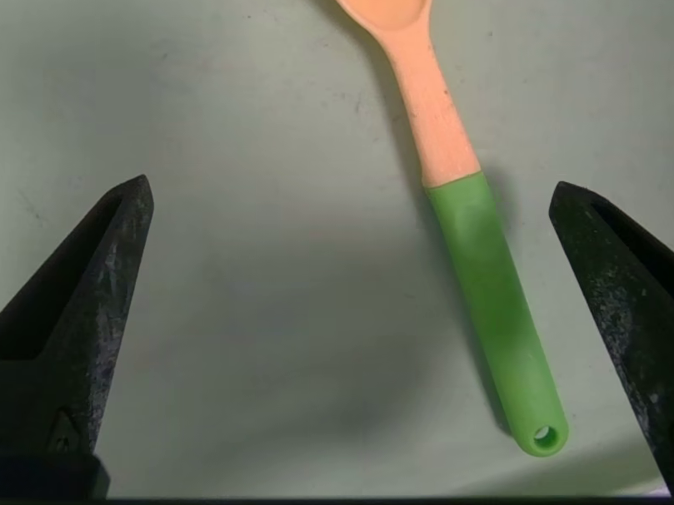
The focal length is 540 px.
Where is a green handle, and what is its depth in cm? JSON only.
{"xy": [462, 201], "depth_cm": 13.6}
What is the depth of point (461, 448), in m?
0.149
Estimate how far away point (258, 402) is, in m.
0.152
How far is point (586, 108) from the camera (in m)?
0.147
